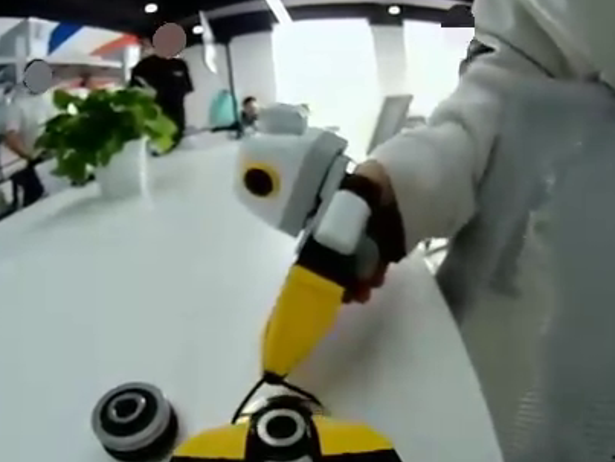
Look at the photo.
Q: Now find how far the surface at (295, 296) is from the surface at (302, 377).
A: 0.056 meters.
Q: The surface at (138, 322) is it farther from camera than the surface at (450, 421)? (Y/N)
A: Y.
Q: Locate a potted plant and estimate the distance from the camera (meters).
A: (99, 133), 0.595 meters
